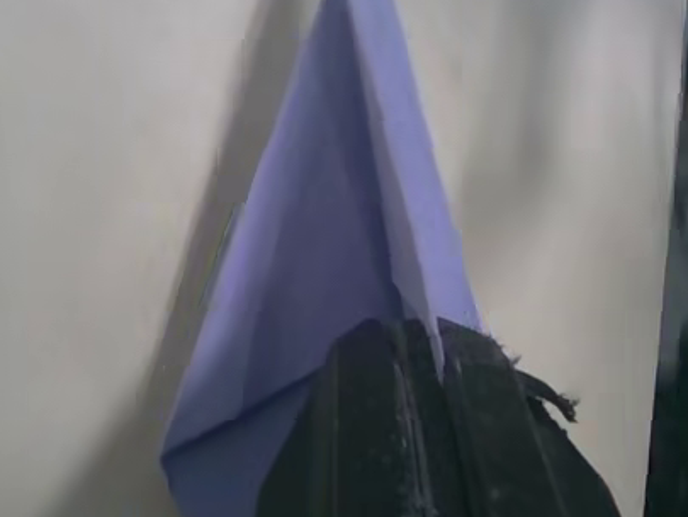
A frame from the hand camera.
How far off is the spot at (12, 494) from whoever took this picture?
86 mm
How far away does the spot at (138, 281) sit from the point where this was shot?
104 mm
how far apart the spot at (377, 363) and the spot at (138, 281)
48 mm
Could you estimate how far the spot at (189, 417) is from the camera?
100 mm
From this vantage point, how far off is the spot at (377, 363)?
73 mm
I need the actual distance from the spot at (223, 412) to the spot at (12, 494), not the on-screen one.
30 mm
